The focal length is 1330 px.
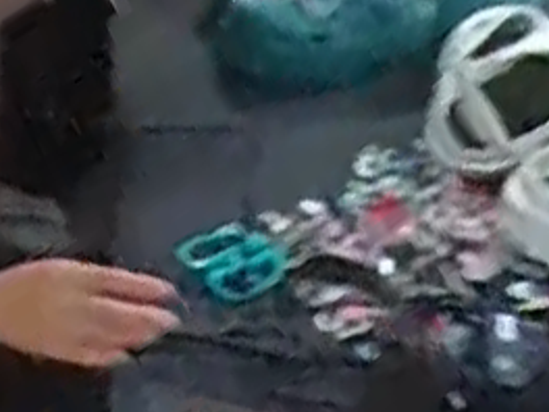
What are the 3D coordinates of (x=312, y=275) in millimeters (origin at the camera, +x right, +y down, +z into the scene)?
(32, 59, 1125)

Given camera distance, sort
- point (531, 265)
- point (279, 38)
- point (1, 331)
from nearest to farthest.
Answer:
point (1, 331) → point (531, 265) → point (279, 38)

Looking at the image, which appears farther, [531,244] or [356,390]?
[531,244]

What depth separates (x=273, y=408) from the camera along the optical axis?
99.8 cm

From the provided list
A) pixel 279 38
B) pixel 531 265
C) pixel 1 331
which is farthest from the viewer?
pixel 279 38

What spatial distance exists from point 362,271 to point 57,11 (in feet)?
1.64

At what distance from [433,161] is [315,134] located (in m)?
0.22

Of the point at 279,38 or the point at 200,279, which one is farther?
the point at 279,38

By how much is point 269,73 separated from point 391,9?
6.21 inches

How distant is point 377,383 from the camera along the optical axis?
3.388 feet

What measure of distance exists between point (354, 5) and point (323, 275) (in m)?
0.43

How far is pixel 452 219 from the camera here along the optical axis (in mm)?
1189

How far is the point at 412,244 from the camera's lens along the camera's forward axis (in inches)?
45.00

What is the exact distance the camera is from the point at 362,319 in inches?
43.01

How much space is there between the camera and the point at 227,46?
56.09 inches

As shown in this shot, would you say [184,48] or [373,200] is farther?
[184,48]

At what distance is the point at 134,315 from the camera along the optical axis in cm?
99.0

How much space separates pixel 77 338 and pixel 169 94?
505 millimetres

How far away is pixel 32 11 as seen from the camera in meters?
1.42

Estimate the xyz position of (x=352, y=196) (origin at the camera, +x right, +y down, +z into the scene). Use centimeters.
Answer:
(7.1, -0.9, 121.8)

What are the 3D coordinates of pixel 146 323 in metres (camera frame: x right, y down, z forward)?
(-0.096, 0.088, 0.991)

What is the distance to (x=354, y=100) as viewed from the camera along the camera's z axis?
4.783 ft

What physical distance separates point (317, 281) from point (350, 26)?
41.8cm
